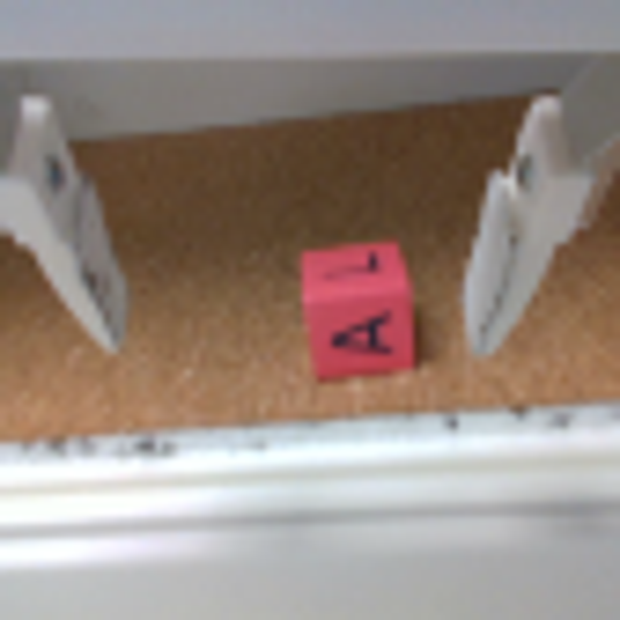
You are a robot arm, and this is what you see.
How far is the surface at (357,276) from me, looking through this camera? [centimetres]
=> 25.1cm
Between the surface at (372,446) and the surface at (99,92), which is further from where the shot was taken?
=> The surface at (99,92)
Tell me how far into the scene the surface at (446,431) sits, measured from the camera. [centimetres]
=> 24.9cm
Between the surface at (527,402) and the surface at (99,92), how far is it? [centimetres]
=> 35.8cm
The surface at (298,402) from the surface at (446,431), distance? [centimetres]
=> 4.9cm
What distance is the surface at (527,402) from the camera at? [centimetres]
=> 24.5cm
